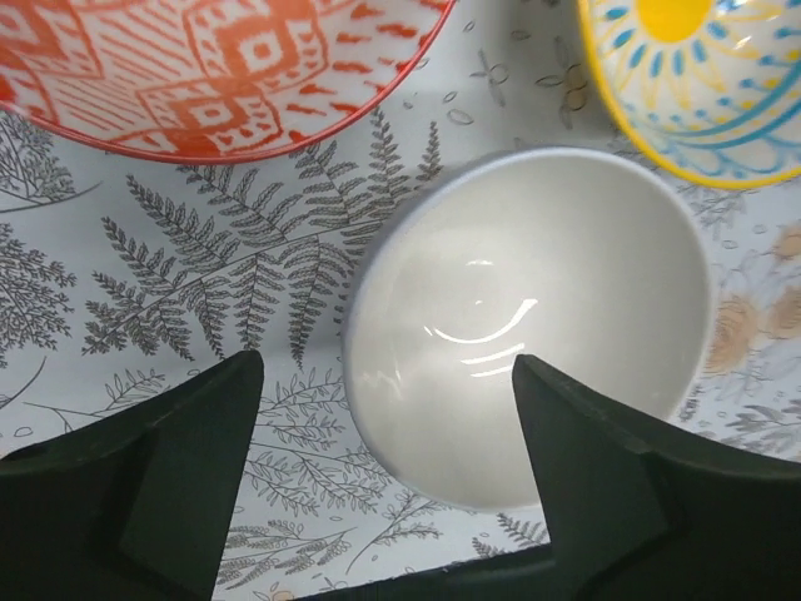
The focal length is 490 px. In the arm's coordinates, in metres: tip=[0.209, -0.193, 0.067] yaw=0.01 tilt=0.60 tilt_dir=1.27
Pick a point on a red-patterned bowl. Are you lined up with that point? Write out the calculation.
Red-patterned bowl: pixel (163, 80)
Where the gripper would land, going straight down: (360, 308)
Error right in the image ≈ -0.053 m
Error up in the image ≈ 0.079 m
Image right, in the arm's axes = (cos(yaw), sin(yaw)) = (cos(0.01), sin(0.01)) = (1.000, 0.010)
Image up, in the arm's axes = (-sin(yaw), cos(yaw)) = (-0.010, 1.000)
Move = error right · image right + error up · image up = -0.053 · (1.000, 0.010) + 0.079 · (-0.010, 1.000) = (-0.054, 0.078) m
Target = tip + move = (0.209, -0.193) + (-0.054, 0.078) = (0.155, -0.115) m
Distance to move = √((-0.054)² + 0.078²) = 0.095 m
Lined up (within 0.02 m)? 0.095 ≥ 0.02, so no
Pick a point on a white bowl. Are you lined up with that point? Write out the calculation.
White bowl: pixel (602, 276)
Where the gripper would land, going straight down: (360, 308)
Error right in the image ≈ 0.081 m
Error up in the image ≈ 0.019 m
Image right, in the arm's axes = (cos(yaw), sin(yaw)) = (cos(0.01), sin(0.01)) = (1.000, 0.010)
Image up, in the arm's axes = (-sin(yaw), cos(yaw)) = (-0.010, 1.000)
Move = error right · image right + error up · image up = 0.081 · (1.000, 0.010) + 0.019 · (-0.010, 1.000) = (0.081, 0.020) m
Target = tip + move = (0.209, -0.193) + (0.081, 0.020) = (0.290, -0.173) m
Distance to move = √(0.081² + 0.020²) = 0.083 m
Lined up (within 0.02 m)? 0.083 ≥ 0.02, so no
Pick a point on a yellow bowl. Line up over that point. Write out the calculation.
Yellow bowl: pixel (696, 75)
Where the gripper would land, going straight down: (360, 308)
Error right in the image ≈ 0.125 m
Error up in the image ≈ 0.089 m
Image right, in the arm's axes = (cos(yaw), sin(yaw)) = (cos(0.01), sin(0.01)) = (1.000, 0.010)
Image up, in the arm's axes = (-sin(yaw), cos(yaw)) = (-0.010, 1.000)
Move = error right · image right + error up · image up = 0.125 · (1.000, 0.010) + 0.089 · (-0.010, 1.000) = (0.124, 0.090) m
Target = tip + move = (0.209, -0.193) + (0.124, 0.090) = (0.333, -0.103) m
Distance to move = √(0.124² + 0.090²) = 0.153 m
Lined up already (within 0.02 m)? 0.153 ≥ 0.02, so no
